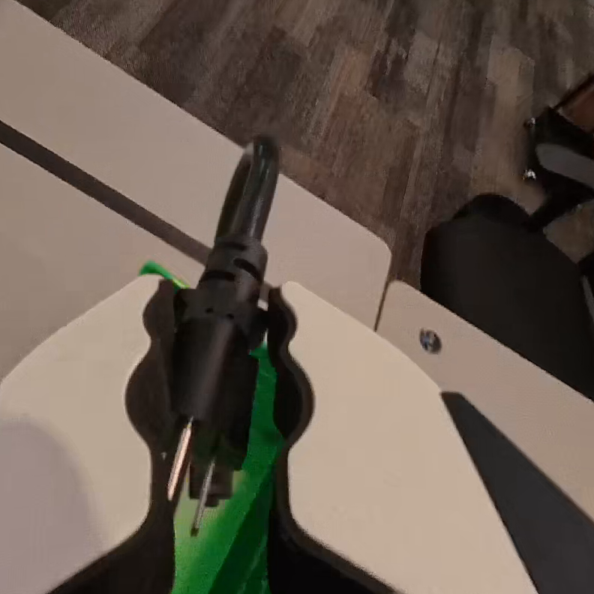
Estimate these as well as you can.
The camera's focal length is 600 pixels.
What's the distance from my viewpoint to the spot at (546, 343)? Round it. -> Somewhere near 129 centimeters.
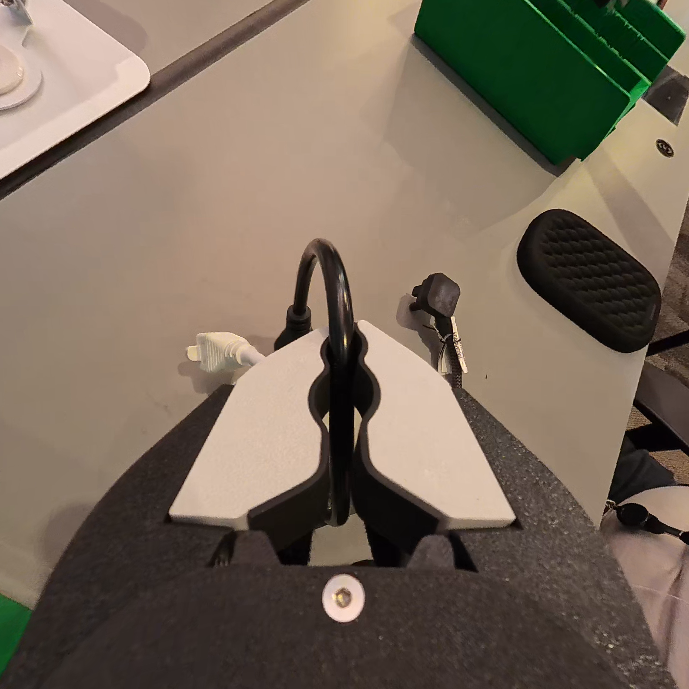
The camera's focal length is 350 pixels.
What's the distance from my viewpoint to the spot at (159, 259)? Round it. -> Somewhere near 30 centimeters.
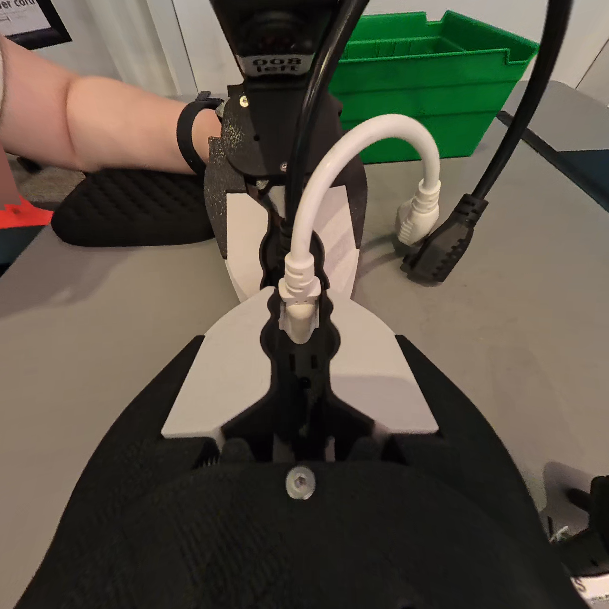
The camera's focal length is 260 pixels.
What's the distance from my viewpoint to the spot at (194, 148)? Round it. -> Somewhere near 24 centimeters.
